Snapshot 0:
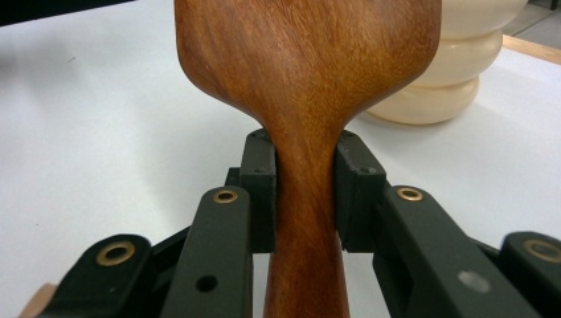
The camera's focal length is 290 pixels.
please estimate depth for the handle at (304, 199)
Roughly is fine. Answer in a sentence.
It's roughly 8 centimeters from the lens.
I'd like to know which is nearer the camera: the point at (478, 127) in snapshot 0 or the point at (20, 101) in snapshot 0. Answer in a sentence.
The closer one is the point at (478, 127) in snapshot 0.
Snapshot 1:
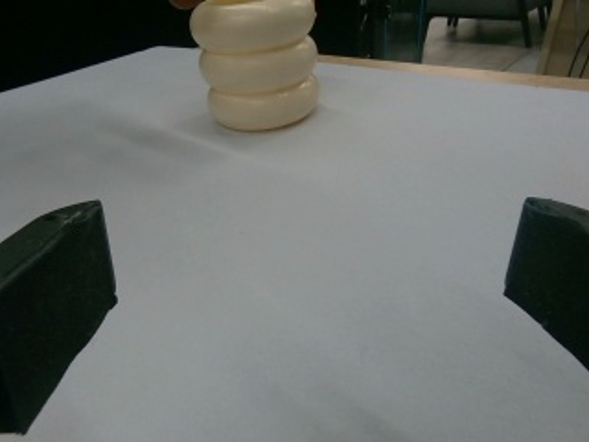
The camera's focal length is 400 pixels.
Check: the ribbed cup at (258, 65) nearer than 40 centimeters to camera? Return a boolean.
true
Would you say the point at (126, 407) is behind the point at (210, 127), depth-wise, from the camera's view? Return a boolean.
false
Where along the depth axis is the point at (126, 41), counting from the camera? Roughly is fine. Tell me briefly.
Around 79 centimeters.
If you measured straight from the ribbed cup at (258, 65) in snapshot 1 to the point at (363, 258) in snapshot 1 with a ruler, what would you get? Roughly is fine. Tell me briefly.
19 centimeters
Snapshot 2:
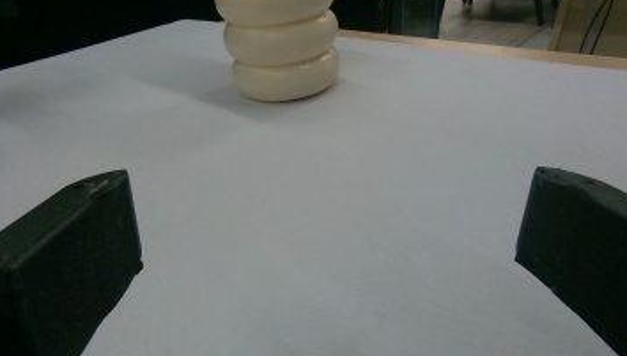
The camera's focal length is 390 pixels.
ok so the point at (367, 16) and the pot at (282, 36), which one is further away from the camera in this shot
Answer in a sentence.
The point at (367, 16) is the more distant one.
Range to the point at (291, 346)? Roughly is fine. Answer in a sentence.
The camera is 15 centimeters from the point at (291, 346).
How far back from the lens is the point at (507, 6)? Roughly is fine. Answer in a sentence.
It's 344 centimeters away.
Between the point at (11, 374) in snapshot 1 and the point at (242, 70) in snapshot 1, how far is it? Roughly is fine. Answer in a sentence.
I get 29 centimeters.
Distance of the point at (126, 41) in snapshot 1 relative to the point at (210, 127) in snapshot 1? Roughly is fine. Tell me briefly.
approx 57 centimeters
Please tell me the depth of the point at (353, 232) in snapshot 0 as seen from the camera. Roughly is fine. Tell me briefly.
Somewhere near 8 centimeters.
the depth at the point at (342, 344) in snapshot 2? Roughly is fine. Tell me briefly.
15 centimeters, roughly.
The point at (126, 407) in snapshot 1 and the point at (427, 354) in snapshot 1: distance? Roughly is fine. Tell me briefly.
Estimated: 12 centimeters.
